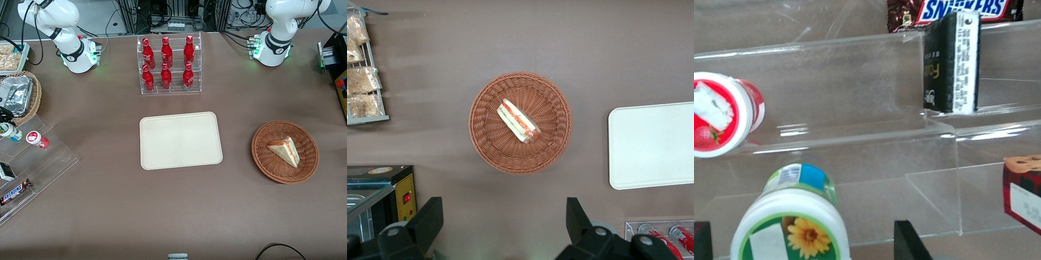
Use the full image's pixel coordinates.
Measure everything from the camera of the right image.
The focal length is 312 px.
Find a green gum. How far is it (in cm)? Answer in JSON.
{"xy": [792, 258], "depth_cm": 13.6}
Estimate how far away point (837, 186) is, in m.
0.228
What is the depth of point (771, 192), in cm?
15.2
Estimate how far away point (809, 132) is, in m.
0.303
